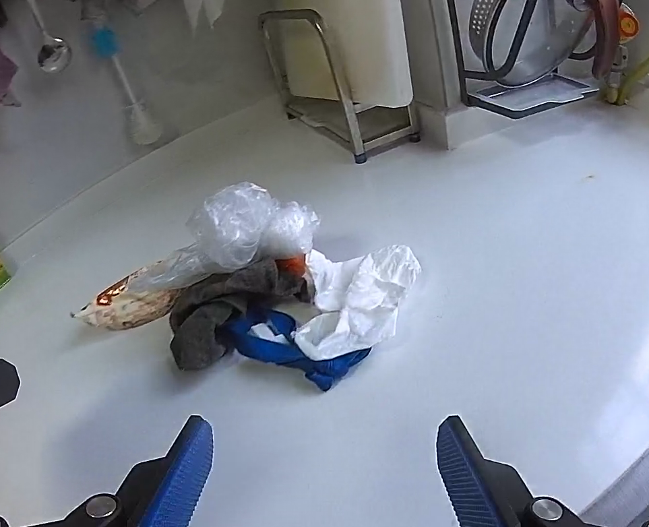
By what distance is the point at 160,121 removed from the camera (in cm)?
52.5

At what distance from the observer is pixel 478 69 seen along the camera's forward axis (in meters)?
0.36

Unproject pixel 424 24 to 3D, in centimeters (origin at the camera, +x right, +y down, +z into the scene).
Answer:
(9.5, -23.8, 35.1)

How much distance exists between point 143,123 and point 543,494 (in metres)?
0.58

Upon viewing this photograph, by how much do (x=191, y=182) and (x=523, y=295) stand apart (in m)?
0.41

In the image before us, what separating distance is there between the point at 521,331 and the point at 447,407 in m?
0.07

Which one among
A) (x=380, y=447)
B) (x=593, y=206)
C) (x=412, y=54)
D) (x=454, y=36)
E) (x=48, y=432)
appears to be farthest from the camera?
(x=412, y=54)

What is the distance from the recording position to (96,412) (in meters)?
0.26

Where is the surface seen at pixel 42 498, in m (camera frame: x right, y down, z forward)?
(-0.209, 0.161, 0.213)

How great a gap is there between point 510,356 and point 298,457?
0.14 metres

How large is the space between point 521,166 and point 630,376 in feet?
0.78

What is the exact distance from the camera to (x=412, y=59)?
1.296 ft

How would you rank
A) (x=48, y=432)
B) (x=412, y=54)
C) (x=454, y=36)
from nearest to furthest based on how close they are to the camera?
(x=48, y=432), (x=454, y=36), (x=412, y=54)

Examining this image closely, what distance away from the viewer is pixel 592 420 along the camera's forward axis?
6.95 inches

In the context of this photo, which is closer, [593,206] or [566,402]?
[566,402]

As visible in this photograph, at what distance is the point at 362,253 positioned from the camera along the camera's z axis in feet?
1.05

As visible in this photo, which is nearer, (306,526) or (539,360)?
(306,526)

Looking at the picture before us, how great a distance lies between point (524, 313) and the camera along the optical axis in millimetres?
240

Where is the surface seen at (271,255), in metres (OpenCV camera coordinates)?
(-0.034, -0.006, 0.265)

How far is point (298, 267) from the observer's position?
27.7 centimetres

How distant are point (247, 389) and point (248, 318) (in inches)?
1.97

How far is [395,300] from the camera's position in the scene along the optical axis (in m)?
0.25

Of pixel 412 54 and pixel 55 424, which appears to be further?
pixel 412 54
